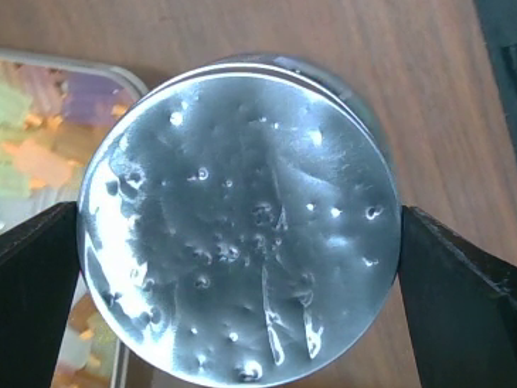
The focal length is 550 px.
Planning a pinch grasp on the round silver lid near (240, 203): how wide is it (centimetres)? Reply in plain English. I'd say 7.5 centimeters.
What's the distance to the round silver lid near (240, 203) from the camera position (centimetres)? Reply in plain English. Estimated at 12.8 centimeters.
